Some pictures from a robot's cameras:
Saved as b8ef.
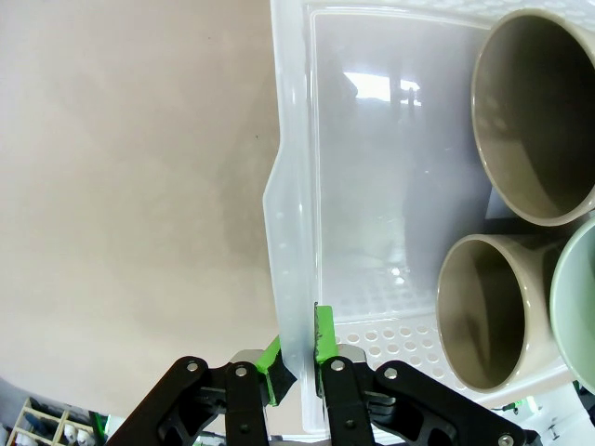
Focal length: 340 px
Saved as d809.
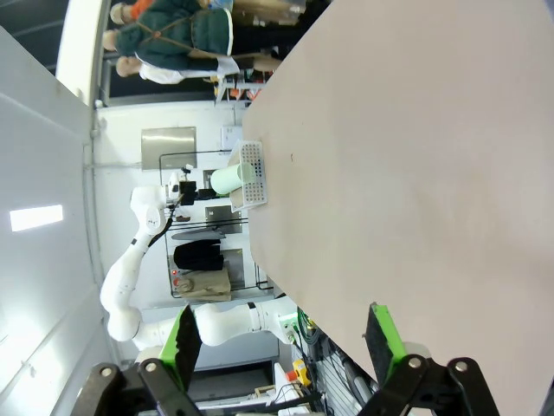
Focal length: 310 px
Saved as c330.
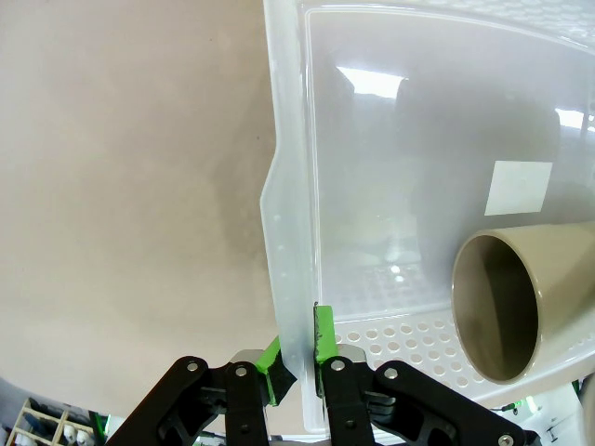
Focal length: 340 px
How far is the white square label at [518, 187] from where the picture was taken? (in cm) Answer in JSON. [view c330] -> {"answer_cm": 17.3}
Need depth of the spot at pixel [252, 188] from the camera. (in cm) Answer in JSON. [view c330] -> {"answer_cm": 17.3}
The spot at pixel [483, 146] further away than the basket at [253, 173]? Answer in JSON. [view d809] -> {"answer": false}
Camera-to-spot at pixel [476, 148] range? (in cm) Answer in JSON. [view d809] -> {"answer_cm": 23.4}
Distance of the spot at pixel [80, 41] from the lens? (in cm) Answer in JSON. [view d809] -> {"answer_cm": 320.0}
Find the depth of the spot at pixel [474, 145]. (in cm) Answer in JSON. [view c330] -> {"answer_cm": 16.0}
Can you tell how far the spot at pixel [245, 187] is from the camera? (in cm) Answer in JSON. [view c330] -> {"answer_cm": 17.3}
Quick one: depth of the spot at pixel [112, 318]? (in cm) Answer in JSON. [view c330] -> {"answer_cm": 22.1}
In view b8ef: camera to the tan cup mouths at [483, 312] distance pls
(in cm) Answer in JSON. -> {"answer_cm": 18.9}
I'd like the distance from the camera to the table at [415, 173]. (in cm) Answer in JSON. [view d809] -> {"answer_cm": 31.9}
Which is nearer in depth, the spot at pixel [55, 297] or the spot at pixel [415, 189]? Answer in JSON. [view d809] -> {"answer": "spot at pixel [415, 189]"}
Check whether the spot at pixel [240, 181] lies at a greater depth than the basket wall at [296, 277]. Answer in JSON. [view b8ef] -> {"answer": true}
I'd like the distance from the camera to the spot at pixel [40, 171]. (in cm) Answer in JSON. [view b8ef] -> {"answer_cm": 16.2}
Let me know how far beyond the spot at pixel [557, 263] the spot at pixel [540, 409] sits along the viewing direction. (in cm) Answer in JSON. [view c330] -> {"answer_cm": 35.6}
